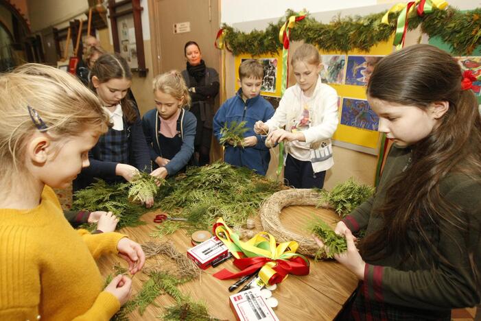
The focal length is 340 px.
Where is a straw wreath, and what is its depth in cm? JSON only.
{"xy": [275, 221], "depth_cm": 115.3}
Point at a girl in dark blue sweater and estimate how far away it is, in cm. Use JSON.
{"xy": [123, 129], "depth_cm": 159.5}
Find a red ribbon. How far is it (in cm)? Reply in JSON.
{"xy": [260, 263], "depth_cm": 97.0}
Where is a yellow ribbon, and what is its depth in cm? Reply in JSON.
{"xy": [257, 248], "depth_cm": 101.2}
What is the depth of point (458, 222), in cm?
74.6
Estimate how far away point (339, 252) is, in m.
0.926
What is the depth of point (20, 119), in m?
0.653
